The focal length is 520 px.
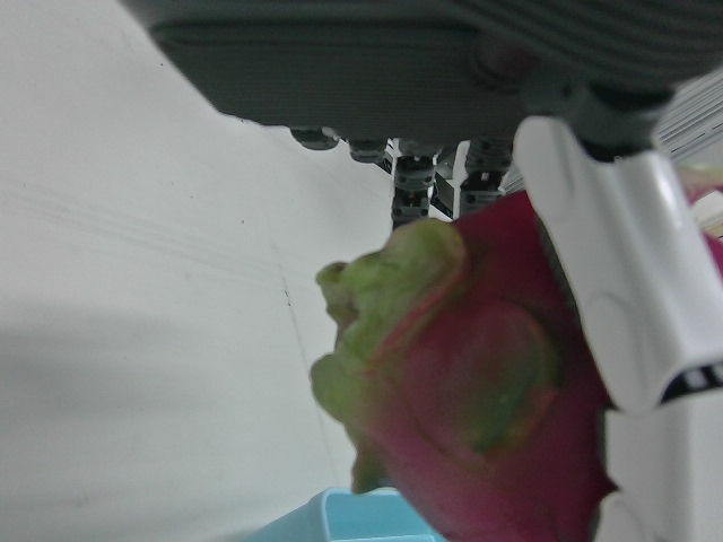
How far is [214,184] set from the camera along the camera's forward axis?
57.8 centimetres

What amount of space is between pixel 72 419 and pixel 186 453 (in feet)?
0.282

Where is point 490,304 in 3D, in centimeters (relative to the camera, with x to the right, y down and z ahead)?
(2.5, 0.7, 10.2)

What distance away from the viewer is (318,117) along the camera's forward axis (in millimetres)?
96

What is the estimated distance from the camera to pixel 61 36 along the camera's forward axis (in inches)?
19.35

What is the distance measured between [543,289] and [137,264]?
39.7 centimetres

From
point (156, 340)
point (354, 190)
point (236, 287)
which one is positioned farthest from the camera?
point (354, 190)

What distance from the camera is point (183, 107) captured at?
1.985ft

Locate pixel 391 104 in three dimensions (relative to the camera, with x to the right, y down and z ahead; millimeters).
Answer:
(5, -29, 91)

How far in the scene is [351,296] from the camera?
0.396ft

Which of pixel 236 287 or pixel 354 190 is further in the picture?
pixel 354 190

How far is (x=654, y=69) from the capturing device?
0.064 meters

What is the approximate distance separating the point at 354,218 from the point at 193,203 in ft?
1.178

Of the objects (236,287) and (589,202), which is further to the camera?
(236,287)

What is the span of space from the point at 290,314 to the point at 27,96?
310 millimetres

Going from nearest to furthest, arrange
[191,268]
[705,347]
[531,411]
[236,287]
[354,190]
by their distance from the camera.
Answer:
[705,347], [531,411], [191,268], [236,287], [354,190]

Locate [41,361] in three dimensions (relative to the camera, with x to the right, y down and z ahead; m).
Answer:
(-0.202, 0.058, 0.326)

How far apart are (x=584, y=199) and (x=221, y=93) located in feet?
0.204

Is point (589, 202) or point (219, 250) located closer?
point (589, 202)

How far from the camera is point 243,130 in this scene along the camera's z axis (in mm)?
695

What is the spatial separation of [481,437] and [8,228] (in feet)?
1.212

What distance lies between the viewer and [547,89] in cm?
7.4

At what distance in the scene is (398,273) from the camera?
0.112 metres
